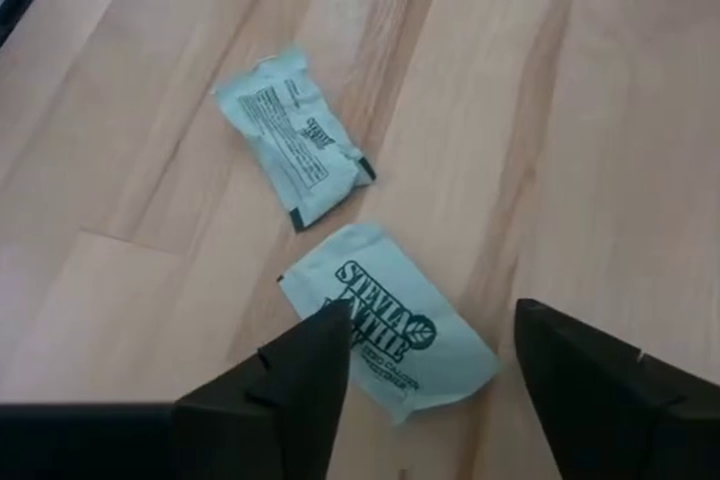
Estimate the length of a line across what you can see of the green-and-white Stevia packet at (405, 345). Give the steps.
Real size ≈ 5.7 cm
Edges: (316, 245), (455, 401)
Size in the image = sqrt((455 - 316)^2 + (401 - 245)^2) = 209 px
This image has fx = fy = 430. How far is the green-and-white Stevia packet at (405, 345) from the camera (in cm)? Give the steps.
Depth = focal length * real size / size in the image = 430 * 5.7 / 209 = 11.7 cm
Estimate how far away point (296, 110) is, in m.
0.141
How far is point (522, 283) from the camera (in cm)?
11.6
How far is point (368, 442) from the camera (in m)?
0.110
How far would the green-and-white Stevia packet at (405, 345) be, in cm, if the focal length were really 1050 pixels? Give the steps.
Depth = focal length * real size / size in the image = 1050 * 5.7 / 209 = 28.6 cm
